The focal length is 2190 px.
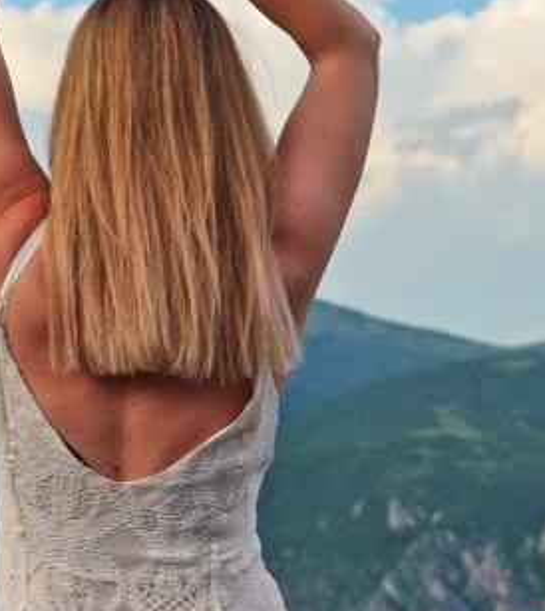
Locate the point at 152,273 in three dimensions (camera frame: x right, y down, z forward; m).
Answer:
(-0.16, -0.04, 2.85)

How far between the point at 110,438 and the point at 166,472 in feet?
0.31

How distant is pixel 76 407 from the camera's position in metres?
3.00

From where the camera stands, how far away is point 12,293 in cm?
299

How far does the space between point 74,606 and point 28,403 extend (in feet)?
0.94

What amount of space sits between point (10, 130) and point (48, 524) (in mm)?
567

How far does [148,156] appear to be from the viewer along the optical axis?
288 cm

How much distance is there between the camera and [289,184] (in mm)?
3169

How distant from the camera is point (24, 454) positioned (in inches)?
118

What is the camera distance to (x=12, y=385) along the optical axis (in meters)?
3.01

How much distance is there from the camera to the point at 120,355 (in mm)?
2892

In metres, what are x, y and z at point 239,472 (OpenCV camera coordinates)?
(-0.05, 0.23, 3.04)

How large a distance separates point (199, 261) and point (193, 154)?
0.48ft

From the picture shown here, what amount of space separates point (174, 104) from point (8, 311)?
1.23 feet

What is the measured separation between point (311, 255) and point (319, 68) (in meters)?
0.34

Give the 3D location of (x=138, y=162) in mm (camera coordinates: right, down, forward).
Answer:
(-177, -189, 2876)

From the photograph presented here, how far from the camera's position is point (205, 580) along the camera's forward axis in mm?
3019

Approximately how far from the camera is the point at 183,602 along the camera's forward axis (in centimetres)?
301
